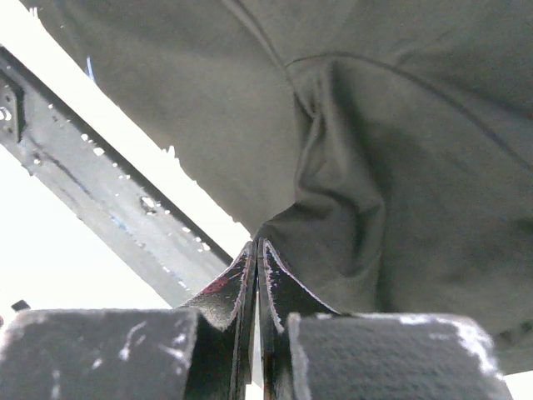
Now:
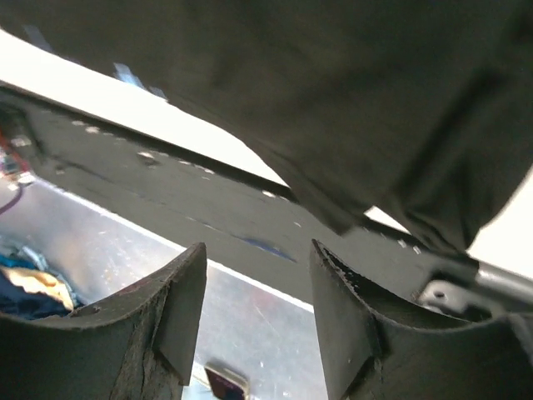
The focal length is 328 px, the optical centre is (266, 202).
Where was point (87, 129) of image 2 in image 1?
[91, 147]
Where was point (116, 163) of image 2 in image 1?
[108, 189]
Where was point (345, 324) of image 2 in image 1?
on the gripper
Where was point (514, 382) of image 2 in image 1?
on the gripper
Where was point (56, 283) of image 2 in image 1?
out of view
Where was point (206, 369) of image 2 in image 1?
hidden
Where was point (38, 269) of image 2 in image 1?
out of view
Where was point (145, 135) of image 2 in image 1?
[155, 188]
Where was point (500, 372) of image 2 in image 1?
on the gripper
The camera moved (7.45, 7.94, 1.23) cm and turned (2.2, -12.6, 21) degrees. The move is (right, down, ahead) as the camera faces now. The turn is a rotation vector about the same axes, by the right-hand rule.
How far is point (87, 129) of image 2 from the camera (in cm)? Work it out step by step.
Match in image 1: (91, 147)
Lens distortion: small
Corrected for the turn = (91, 147) rotated by (-2.2, 12.6, -21) degrees = (169, 212)
Shift in y = 212 − 129 = 83 px
Pixels from centre = 212 − 202 = 10 px
Depth = (focal length × move down − pixels from centre × move ahead) / shift = (328 × 7.94 − 10 × 1.23) / 83 = (2604.32 − 12.3) / 83 = 2592.02 / 83 = 31.2 cm
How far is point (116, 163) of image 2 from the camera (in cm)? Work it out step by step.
Match in image 1: (108, 189)
Lens distortion: small
Corrected for the turn = (108, 189) rotated by (-2.2, 12.6, -21) degrees = (195, 243)
Shift in y = 243 − 163 = 80 px
Pixels from centre = 243 − 202 = 41 px
Depth = (focal length × move down − pixels from centre × move ahead) / shift = (328 × 7.94 − 41 × 1.23) / 80 = (2604.32 − 50.43) / 80 = 2553.89 / 80 = 31.9 cm
